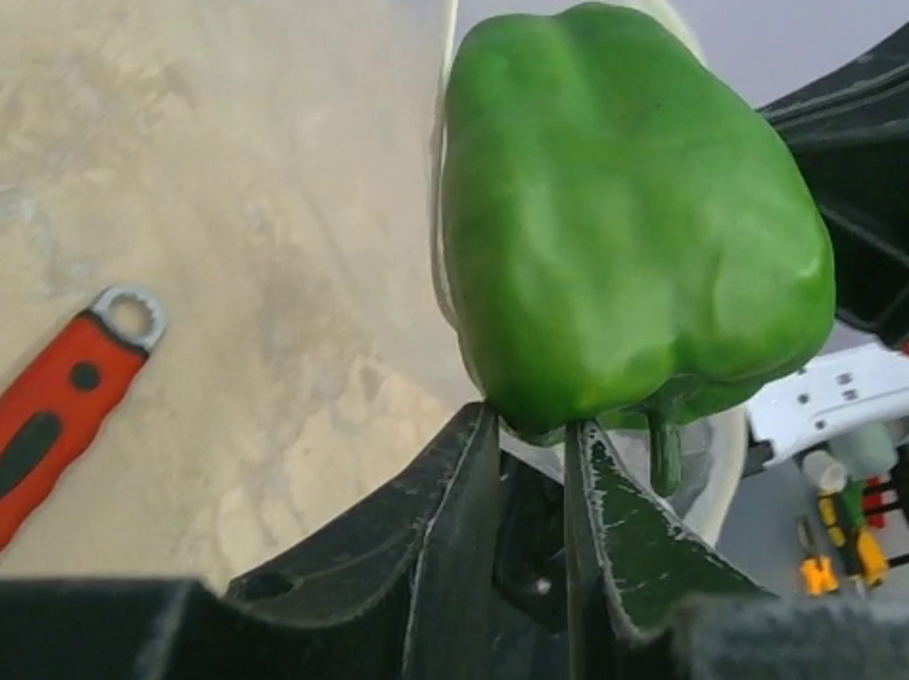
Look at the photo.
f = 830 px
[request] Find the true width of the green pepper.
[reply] 3 inches
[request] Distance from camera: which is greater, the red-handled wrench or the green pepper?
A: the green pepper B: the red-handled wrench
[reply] B
